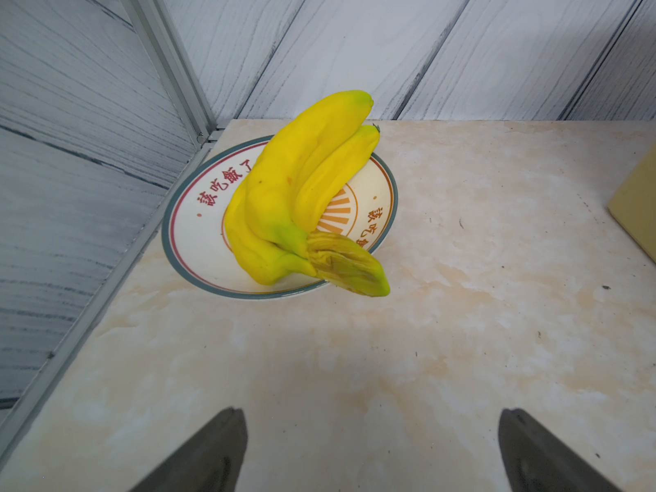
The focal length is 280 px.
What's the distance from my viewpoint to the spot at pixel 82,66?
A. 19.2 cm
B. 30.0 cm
B
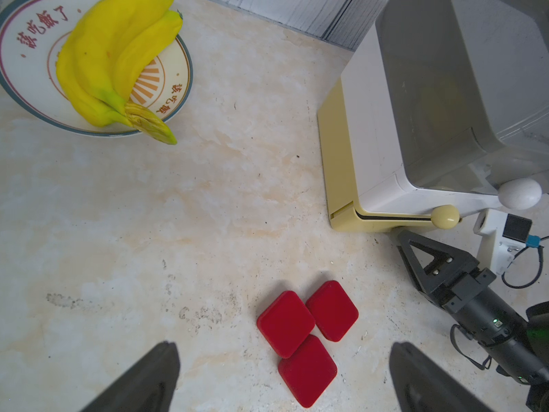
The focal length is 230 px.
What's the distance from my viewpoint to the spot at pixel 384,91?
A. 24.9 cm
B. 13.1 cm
A
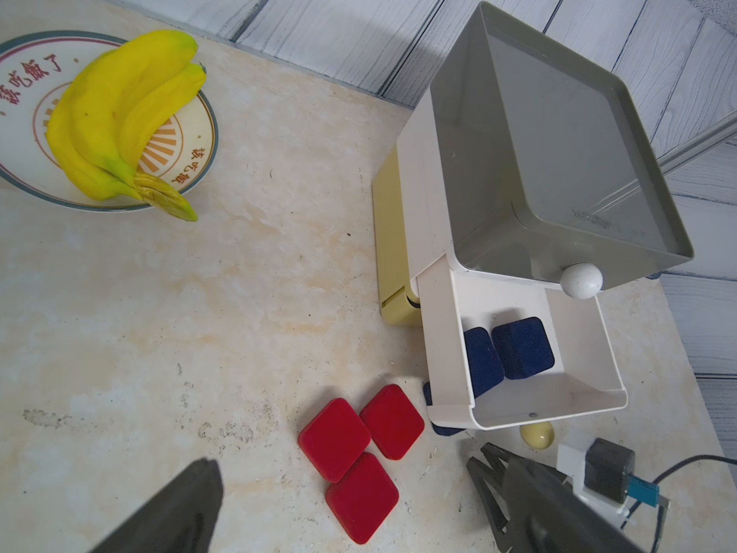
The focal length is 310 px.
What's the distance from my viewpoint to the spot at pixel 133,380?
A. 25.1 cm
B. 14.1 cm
A
